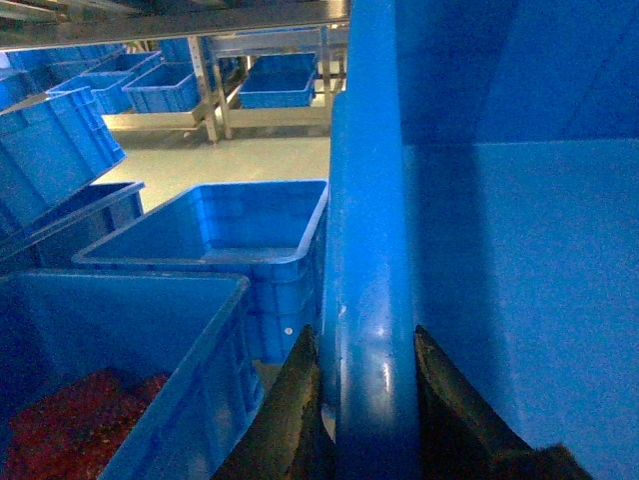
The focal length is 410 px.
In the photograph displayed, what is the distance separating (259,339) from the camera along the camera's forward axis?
53.5cm

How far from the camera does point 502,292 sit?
0.246m

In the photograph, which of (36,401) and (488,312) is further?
(36,401)

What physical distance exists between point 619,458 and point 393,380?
0.607 feet

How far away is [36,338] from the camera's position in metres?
0.523

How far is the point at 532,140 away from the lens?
0.286 m

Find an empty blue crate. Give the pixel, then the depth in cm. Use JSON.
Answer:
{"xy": [216, 225], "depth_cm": 92.3}

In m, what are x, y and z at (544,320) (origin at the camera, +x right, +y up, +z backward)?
(0.128, -0.043, -0.236)

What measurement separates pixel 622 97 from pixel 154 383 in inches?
21.17

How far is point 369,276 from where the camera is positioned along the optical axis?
87 millimetres

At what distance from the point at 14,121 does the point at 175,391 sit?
2.031ft

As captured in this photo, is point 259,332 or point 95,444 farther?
point 259,332

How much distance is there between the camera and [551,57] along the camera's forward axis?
221 mm

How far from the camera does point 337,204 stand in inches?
3.84

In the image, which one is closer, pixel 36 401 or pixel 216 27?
pixel 36 401

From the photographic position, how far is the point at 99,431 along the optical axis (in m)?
0.423

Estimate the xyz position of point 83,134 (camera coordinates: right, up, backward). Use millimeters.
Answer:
(-486, 227, -790)

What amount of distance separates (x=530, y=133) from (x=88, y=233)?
772 millimetres
